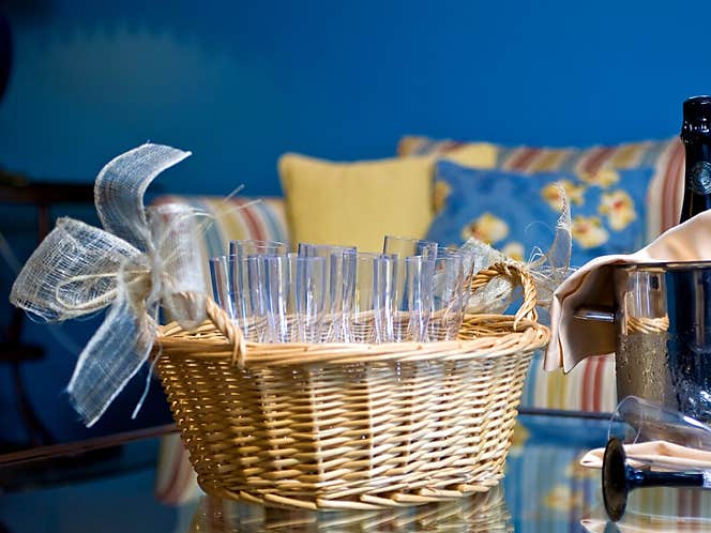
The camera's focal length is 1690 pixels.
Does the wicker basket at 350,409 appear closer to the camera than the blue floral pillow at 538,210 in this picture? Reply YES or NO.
YES
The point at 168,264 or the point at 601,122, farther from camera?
The point at 601,122
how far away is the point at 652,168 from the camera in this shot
343cm
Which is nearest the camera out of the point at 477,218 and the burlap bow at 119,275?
The burlap bow at 119,275
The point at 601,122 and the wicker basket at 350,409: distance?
260cm
